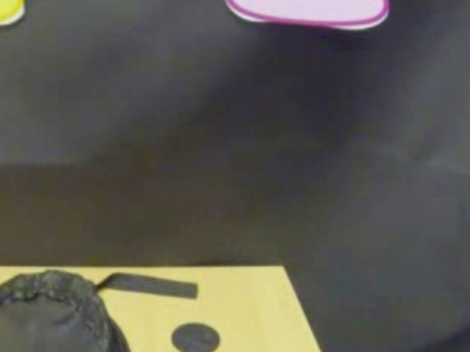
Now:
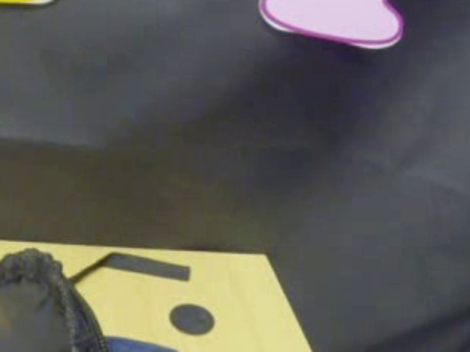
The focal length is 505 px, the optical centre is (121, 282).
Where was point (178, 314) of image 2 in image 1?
[181, 334]
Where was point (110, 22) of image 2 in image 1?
[78, 34]
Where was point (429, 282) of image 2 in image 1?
[463, 283]
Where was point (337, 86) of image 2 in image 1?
[331, 75]
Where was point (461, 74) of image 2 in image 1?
[465, 47]
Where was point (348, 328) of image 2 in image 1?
[380, 338]
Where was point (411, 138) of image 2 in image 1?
[420, 125]
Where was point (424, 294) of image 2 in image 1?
[460, 297]
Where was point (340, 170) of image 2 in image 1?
[347, 167]
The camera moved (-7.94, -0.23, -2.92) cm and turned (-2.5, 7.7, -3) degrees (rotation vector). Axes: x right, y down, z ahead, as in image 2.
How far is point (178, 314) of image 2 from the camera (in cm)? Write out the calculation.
Same point in image 1: (181, 334)
Lens distortion: too large to triangulate
Estimated depth ≈ 61.6 cm
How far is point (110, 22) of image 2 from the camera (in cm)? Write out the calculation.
Same point in image 1: (78, 34)
Lens distortion: too large to triangulate
Estimated depth ≈ 47.0 cm
